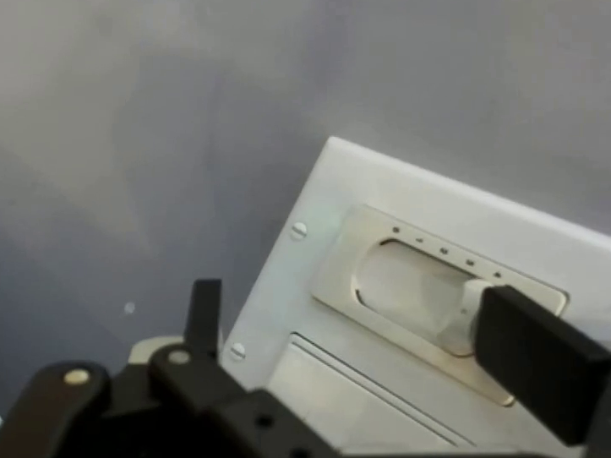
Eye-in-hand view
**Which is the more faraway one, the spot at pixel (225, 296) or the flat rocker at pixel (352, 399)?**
spot at pixel (225, 296)

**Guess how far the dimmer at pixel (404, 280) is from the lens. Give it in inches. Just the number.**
7.5

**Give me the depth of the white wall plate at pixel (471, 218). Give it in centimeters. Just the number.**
18.6

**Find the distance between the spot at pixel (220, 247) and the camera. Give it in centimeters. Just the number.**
23.5

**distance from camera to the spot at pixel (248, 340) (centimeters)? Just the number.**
21.0

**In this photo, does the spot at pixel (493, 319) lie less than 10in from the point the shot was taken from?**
yes

